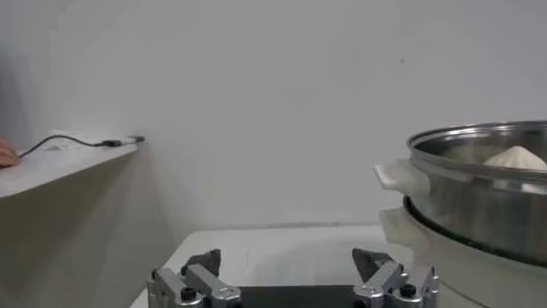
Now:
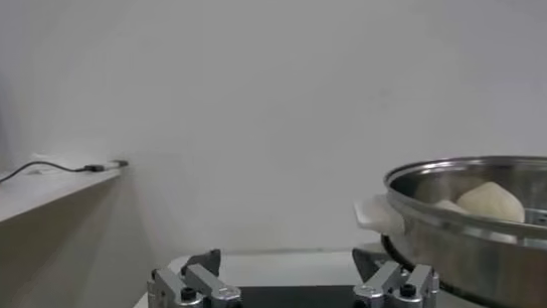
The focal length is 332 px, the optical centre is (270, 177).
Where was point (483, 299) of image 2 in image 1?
[513, 253]
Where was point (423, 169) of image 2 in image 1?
[447, 135]
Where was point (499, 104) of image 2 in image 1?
[524, 71]
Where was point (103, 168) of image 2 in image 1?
[120, 143]
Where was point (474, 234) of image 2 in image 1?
[504, 187]
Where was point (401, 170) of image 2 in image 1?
[425, 135]
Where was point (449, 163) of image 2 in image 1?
[475, 129]
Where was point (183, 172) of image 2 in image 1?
[199, 146]
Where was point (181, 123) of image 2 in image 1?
[196, 97]
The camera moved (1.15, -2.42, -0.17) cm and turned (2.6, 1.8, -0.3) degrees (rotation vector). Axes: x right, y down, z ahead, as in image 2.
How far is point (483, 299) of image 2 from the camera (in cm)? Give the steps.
In image 1: (513, 253)
Lens distortion: small
With the camera's turn undone = (513, 253) rotated by (-2.6, -1.8, 0.3) degrees = (500, 268)
Shift in y = 268 − 299 = -31 px
Pixels from centre = 268 − 177 = 91 px
Depth = (focal length × move down − pixels from centre × move ahead) ÷ shift = (332 × (-2.42) − 91 × (-0.17)) ÷ (-31) = (-803.44 − (-15.47)) ÷ (-31) = -787.97 ÷ (-31) = 25.4 cm
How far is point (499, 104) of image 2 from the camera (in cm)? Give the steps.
In image 1: (524, 71)
Lens distortion: small
With the camera's turn undone = (524, 71) rotated by (-2.6, -1.8, 0.3) degrees = (505, 91)
Shift in y = 91 − 104 = -13 px
Pixels from centre = 91 − 177 = -86 px
Depth = (focal length × move down − pixels from centre × move ahead) ÷ shift = (332 × (-2.42) − (-86) × (-0.17)) ÷ (-13) = (-803.44 − 14.62) ÷ (-13) = -818.06 ÷ (-13) = 62.9 cm
